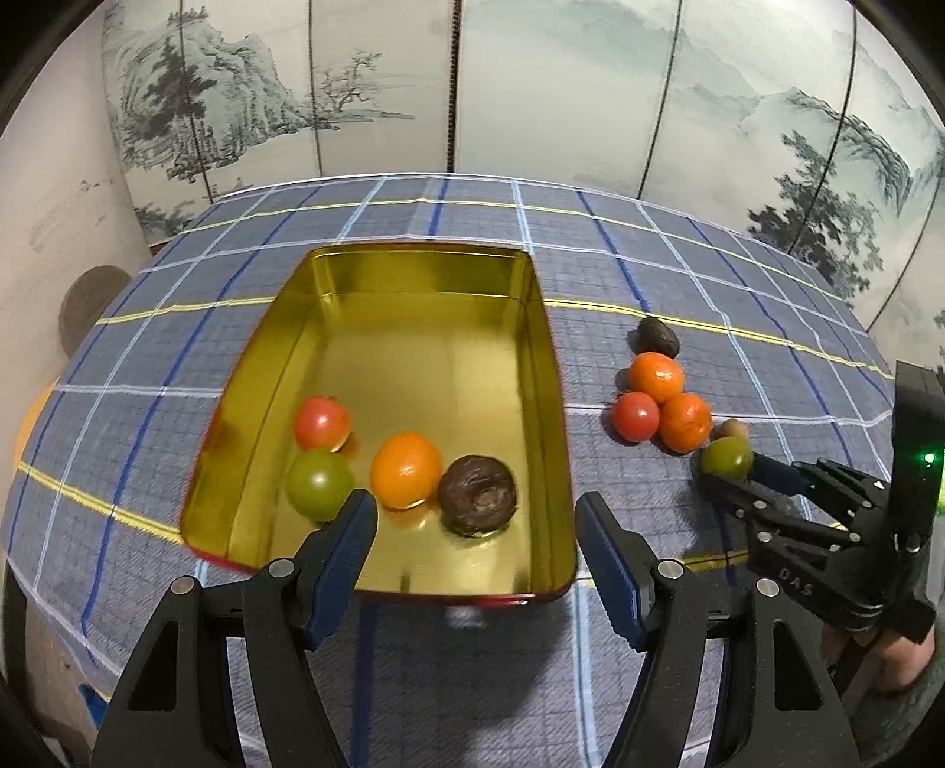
- If the dark brown fruit at [477, 486] and the red tomato at [323, 425] exchange spots in this image, where does the dark brown fruit at [477, 486] sit relative to the red tomato at [323, 425], left or right?
= left
- After mirroring the image horizontally, which of the two has the larger x coordinate, the red tomato at [323, 425] or the dark brown fruit at [477, 486]?
= the red tomato
